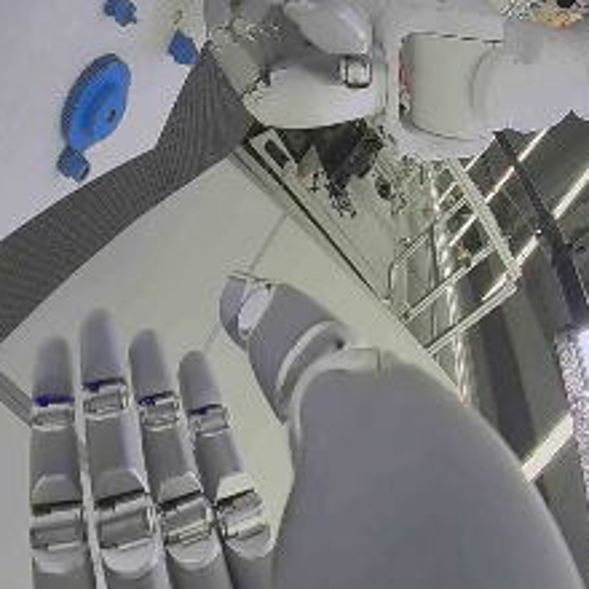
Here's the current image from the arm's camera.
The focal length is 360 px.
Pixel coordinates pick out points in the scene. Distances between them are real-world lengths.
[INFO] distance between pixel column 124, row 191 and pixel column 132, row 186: 18 mm
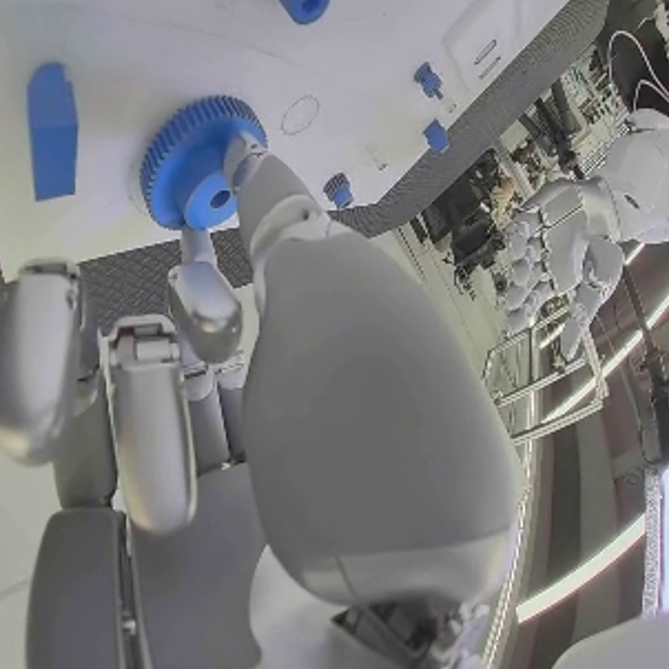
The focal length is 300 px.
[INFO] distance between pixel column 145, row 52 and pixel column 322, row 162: 159 mm
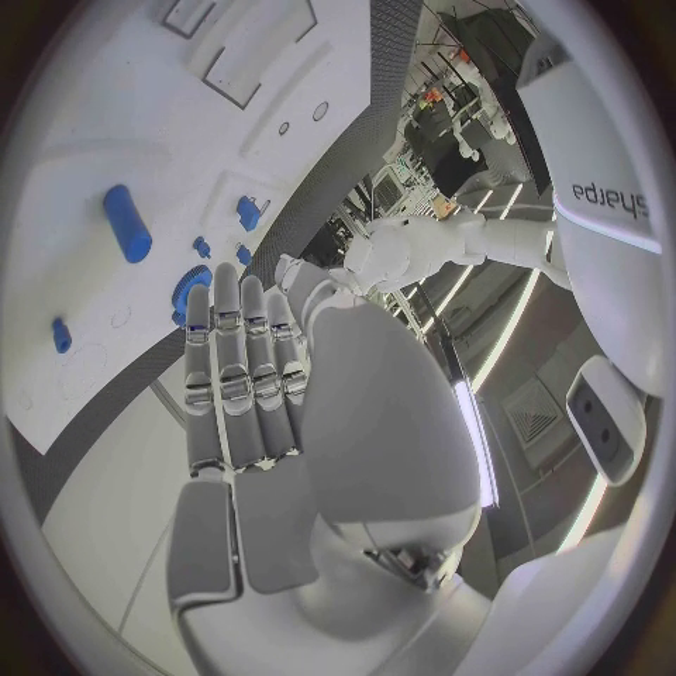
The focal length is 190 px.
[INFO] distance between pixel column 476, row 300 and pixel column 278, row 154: 4059 mm
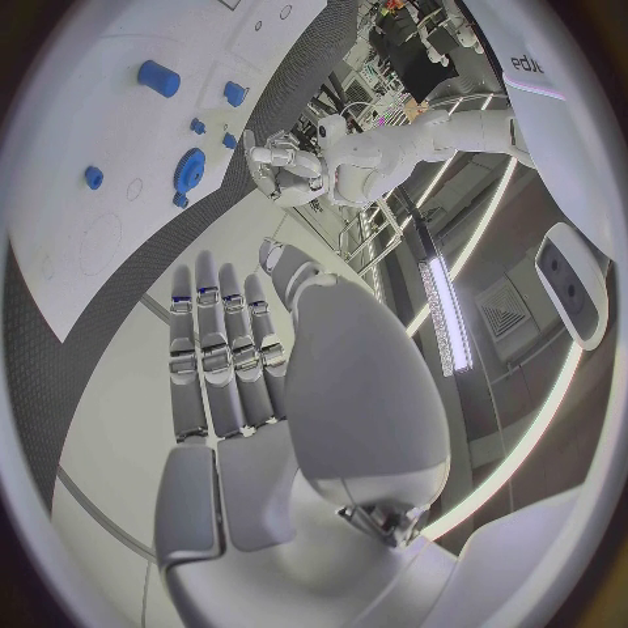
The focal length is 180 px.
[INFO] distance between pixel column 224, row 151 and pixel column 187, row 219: 150 mm
